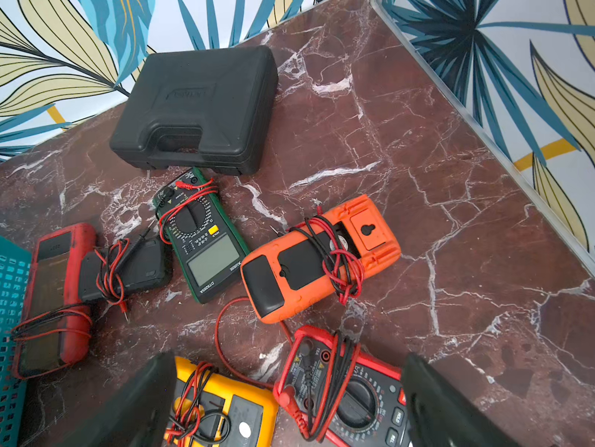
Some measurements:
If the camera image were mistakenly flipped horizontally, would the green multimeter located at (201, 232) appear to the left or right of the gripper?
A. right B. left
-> A
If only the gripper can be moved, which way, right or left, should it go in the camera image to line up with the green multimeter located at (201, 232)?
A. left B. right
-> A
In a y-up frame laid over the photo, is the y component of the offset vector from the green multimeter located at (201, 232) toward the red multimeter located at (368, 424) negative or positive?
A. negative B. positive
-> A
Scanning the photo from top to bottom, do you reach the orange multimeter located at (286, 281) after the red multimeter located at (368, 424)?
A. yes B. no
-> B
